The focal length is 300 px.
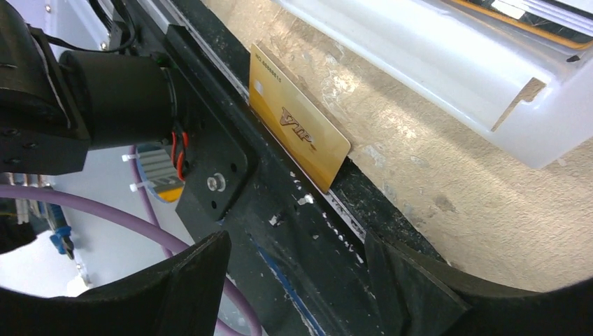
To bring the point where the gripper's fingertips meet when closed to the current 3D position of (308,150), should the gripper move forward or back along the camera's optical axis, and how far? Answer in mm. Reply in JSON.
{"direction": "forward", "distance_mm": 31}

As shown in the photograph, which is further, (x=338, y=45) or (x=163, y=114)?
(x=163, y=114)

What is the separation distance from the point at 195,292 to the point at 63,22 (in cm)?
43.8

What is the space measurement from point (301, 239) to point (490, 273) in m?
0.10

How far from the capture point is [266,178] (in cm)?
19.3

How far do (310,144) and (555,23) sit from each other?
114mm

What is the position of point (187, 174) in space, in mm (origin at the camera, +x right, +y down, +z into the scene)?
(-89, 3, 236)

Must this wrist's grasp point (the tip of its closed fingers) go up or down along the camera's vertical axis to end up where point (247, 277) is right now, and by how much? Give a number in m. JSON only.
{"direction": "down", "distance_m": 0.042}

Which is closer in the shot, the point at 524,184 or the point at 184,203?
the point at 524,184

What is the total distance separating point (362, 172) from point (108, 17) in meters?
0.29

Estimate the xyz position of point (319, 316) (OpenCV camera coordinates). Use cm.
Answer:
(1.1, 8.9, 18.5)

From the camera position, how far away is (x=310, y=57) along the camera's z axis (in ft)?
0.52

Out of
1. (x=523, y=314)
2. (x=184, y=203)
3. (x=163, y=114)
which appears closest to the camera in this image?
(x=523, y=314)

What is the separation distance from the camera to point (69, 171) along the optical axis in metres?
0.18

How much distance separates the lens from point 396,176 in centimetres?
14.0

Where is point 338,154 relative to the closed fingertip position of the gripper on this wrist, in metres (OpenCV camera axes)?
(0.022, -0.045, 0.012)

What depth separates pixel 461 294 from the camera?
6.5 centimetres

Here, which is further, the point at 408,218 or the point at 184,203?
the point at 184,203

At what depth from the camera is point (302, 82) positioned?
16.5 centimetres

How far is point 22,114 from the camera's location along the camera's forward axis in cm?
14.0

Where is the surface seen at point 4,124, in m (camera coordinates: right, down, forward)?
(-0.131, -0.020, 0.132)

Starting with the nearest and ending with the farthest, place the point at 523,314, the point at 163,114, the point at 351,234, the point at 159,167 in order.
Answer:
1. the point at 523,314
2. the point at 351,234
3. the point at 163,114
4. the point at 159,167

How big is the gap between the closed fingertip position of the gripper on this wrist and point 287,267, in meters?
0.06

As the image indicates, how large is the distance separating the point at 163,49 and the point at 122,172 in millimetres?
172

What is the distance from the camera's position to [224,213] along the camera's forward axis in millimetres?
221

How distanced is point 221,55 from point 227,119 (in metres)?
0.06

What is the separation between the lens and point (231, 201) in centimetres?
21.1
